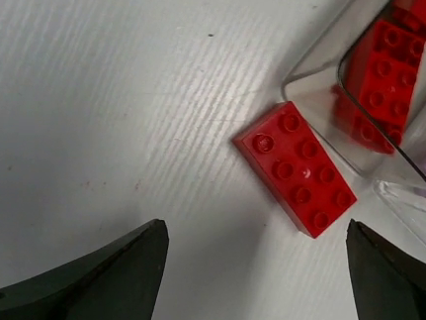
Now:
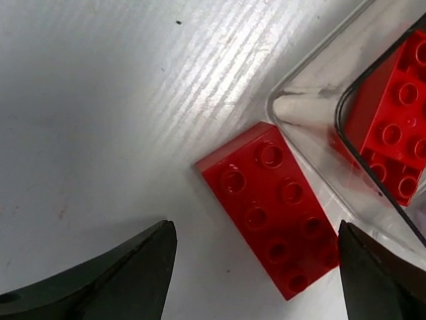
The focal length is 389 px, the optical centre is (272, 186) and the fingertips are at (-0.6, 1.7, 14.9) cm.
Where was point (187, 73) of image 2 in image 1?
[220, 72]
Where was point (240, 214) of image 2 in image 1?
[272, 169]
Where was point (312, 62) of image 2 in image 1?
[311, 53]
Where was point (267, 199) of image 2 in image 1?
[291, 155]
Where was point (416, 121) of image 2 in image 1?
[394, 88]
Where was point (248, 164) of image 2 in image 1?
[274, 131]
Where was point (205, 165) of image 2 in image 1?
[241, 136]
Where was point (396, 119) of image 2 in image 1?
[379, 87]
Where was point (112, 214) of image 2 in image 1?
[174, 183]
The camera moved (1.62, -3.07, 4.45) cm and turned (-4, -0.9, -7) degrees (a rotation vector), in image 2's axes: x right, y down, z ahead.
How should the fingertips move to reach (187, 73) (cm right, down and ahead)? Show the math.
Match in image 1: (220, 72)
Lens distortion: small
With the camera's turn undone = (220, 72) rotated by (4, 0.9, 7) degrees = (241, 37)
Disparity in x = 241 - 187 = 54 px
Pixels from centre = 241 - 272 = -31 px
Depth = (focal length * move right - pixels from centre * move ahead) / disparity = (389 * 1.62 - (-31) * 4.45) / 54 = (630.18 - (-137.95)) / 54 = 768.13 / 54 = 14.2 cm
Right of the camera = (x - centre x) * depth / focal length = (187 - 272) * 14.2 / 389 = -3.1 cm
Down from the camera = (y - centre y) * depth / focal length = (73 - 186) * 14.2 / 389 = -4.1 cm
From the fingertips = (right, down, depth) - fingertips = (-3.1, -4.1, 14.2) - (-0.6, 1.7, 14.9) = (-2.5, -5.8, -0.7) cm
Between the fingers? no
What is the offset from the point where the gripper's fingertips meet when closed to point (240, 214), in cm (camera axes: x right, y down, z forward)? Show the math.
Match in image 1: (272, 169)
Lens distortion: small
With the camera's turn undone = (272, 169) rotated by (4, 0.9, 7) degrees = (282, 142)
Disparity in y = 142 - 214 = -72 px
Pixels from centre = 142 - 186 = -44 px
Depth = (focal length * move down - pixels from centre * move ahead) / disparity = (389 * (-3.07) - (-44) * 4.45) / (-72) = (-1194.23 - (-195.8)) / (-72) = -998.43 / (-72) = 13.9 cm
Right of the camera = (x - centre x) * depth / focal length = (240 - 272) * 13.9 / 389 = -1.1 cm
Down from the camera = (y - centre y) * depth / focal length = (214 - 186) * 13.9 / 389 = 1.0 cm
From the fingertips = (right, down, depth) - fingertips = (-1.1, 1.0, 13.9) - (-0.6, 1.7, 14.9) = (-0.5, -0.7, -1.0) cm
Between the fingers? maybe
